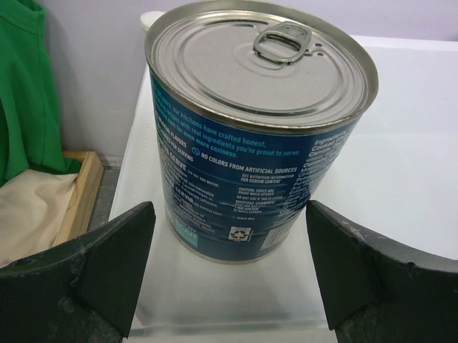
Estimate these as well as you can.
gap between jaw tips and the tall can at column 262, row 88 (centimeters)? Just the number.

7.5

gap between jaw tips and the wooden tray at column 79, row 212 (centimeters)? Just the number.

40.2

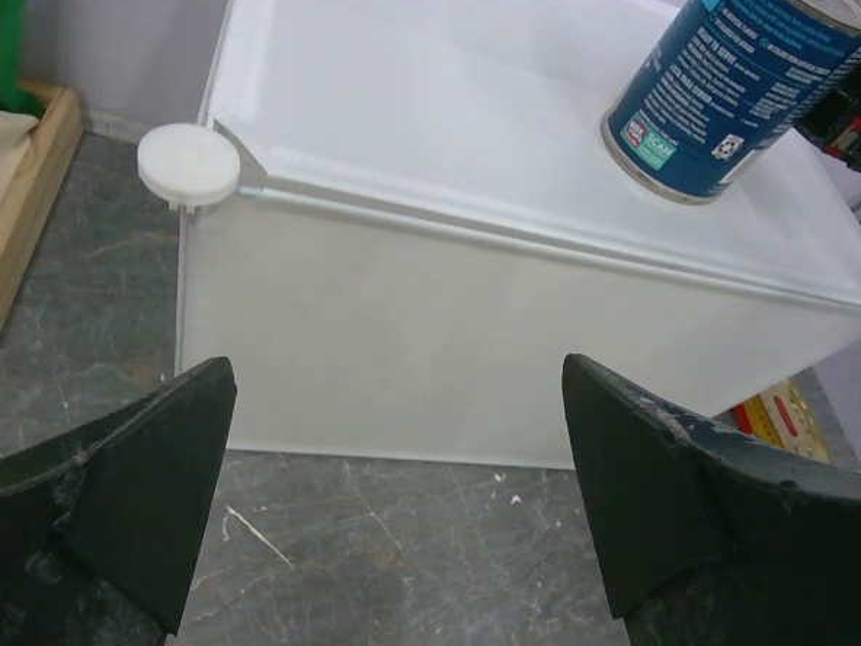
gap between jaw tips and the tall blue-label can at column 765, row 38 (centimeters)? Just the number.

23.0

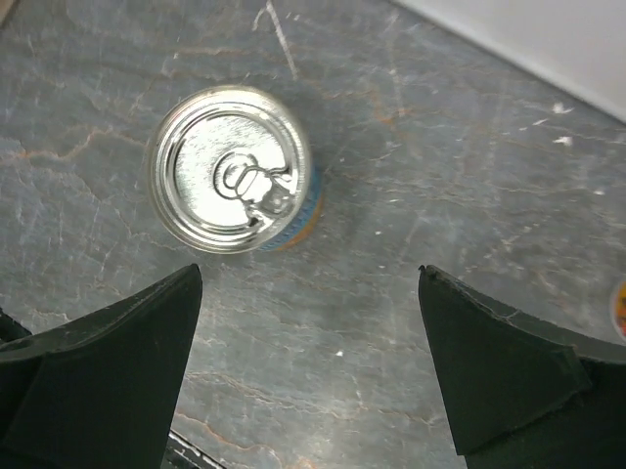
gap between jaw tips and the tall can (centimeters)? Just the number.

7.3

